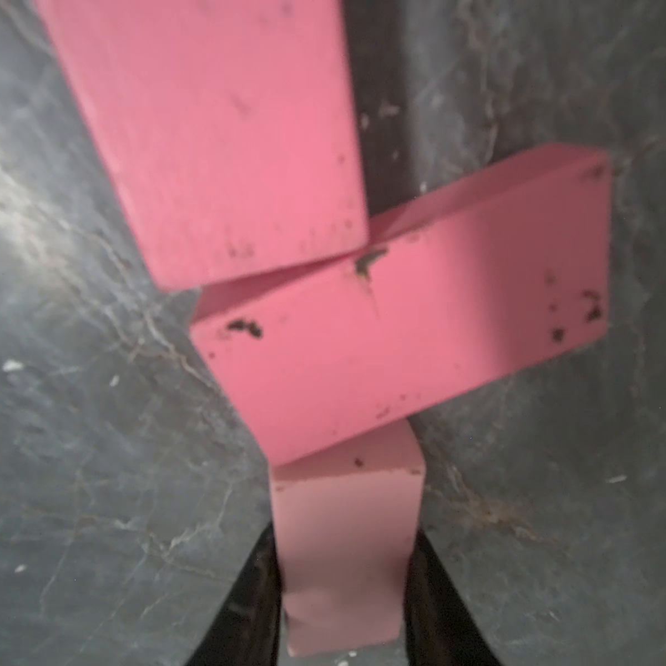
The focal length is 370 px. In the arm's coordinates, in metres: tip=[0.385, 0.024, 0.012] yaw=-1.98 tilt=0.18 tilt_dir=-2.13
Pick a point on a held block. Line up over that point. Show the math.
Held block: at (346, 519)
Going straight down, the gripper lands at: (349, 546)
Gap right in the picture ≈ -0.003 m
Gap up in the picture ≈ 0.026 m
Picture right, in the arm's axes = (cos(yaw), sin(yaw)) = (cos(-1.98), sin(-1.98)) = (-0.398, -0.917)
Picture up, in the arm's axes = (-sin(yaw), cos(yaw)) = (0.917, -0.398)
Move = gap right × picture right + gap up × picture up = -0.003 × (-0.398, -0.917) + 0.026 × (0.917, -0.398) = (0.025, -0.008) m
Goal = tip + move = (0.385, 0.024) + (0.025, -0.008) = (0.410, 0.016) m
Length of the move = √(0.025² + (-0.008)²) = 0.026 m
Lined up to begin with (within 0.02 m)? 0.026 ≥ 0.02, so no
